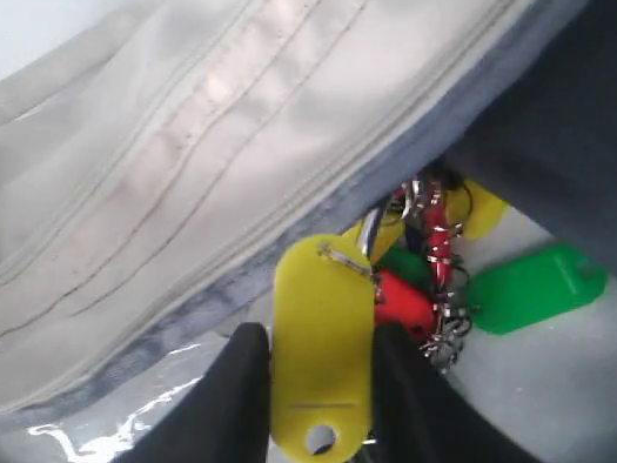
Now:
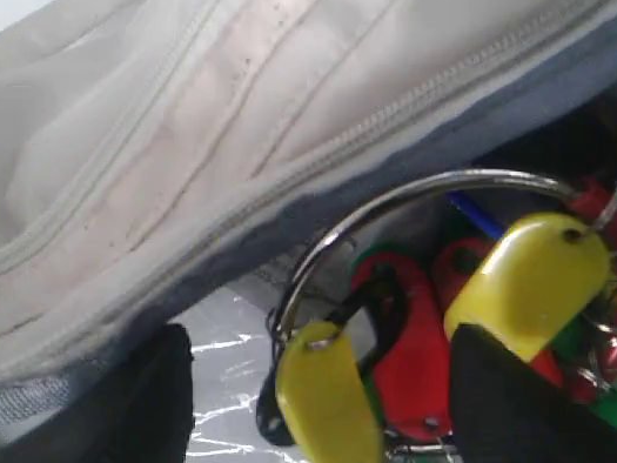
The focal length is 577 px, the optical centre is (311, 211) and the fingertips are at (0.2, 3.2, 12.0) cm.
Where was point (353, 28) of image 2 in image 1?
[260, 117]
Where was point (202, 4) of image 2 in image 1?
[156, 95]
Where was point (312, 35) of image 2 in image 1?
[235, 120]
